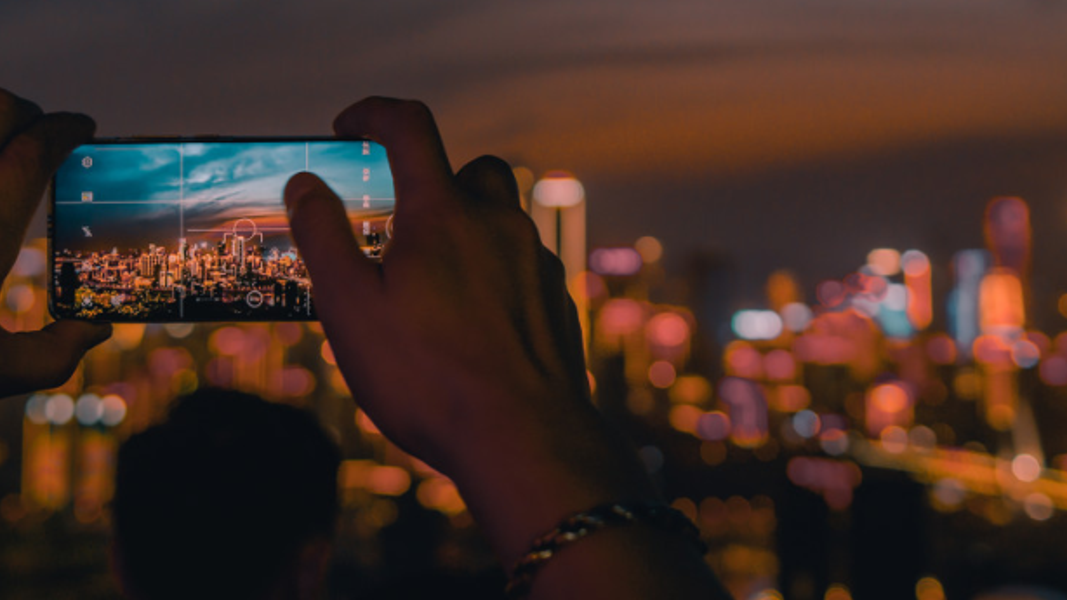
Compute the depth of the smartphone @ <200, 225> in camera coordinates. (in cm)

48.6 cm.

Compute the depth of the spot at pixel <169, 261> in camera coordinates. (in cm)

47.9 cm.

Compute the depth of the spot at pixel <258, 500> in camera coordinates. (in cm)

51.2 cm.

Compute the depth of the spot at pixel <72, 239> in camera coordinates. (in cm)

47.7 cm.

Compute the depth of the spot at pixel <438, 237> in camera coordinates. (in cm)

28.8 cm.

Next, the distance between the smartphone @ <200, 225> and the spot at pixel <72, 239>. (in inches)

It's about 2.3 in.

